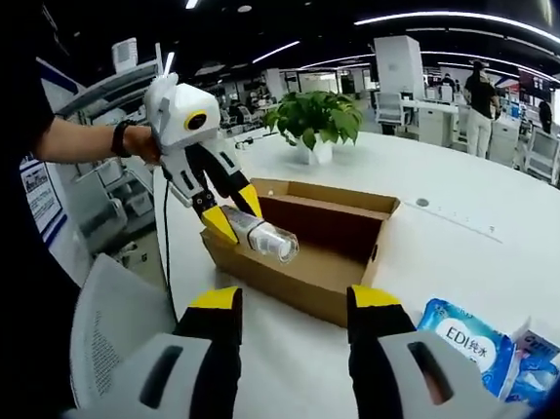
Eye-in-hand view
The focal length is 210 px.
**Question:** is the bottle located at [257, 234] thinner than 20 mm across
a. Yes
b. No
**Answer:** b. No

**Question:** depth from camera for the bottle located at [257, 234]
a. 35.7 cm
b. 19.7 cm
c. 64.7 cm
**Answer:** b. 19.7 cm

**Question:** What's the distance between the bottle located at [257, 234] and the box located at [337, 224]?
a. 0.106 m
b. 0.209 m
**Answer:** b. 0.209 m

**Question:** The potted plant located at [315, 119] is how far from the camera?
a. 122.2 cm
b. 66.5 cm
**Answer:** b. 66.5 cm

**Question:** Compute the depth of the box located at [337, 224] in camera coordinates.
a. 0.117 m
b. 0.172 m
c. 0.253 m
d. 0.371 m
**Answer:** d. 0.371 m

